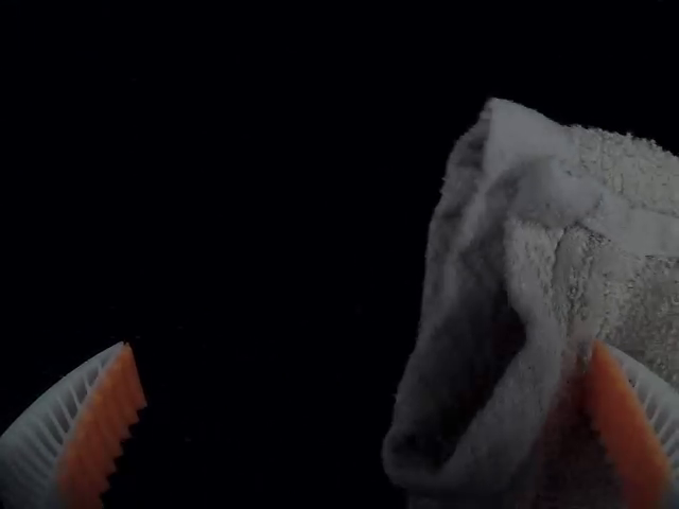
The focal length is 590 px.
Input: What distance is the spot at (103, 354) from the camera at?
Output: Close to 114 millimeters.
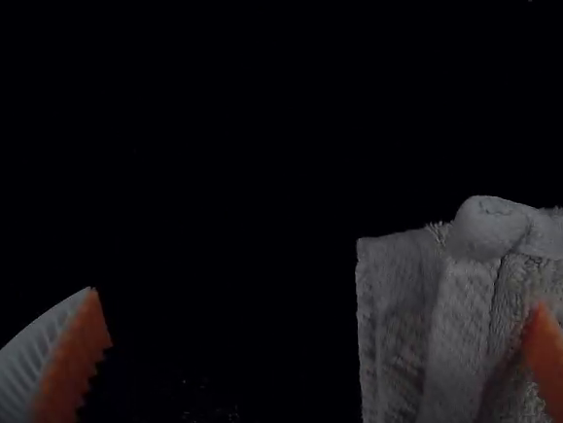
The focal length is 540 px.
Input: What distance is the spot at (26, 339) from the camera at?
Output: Close to 99 millimeters.
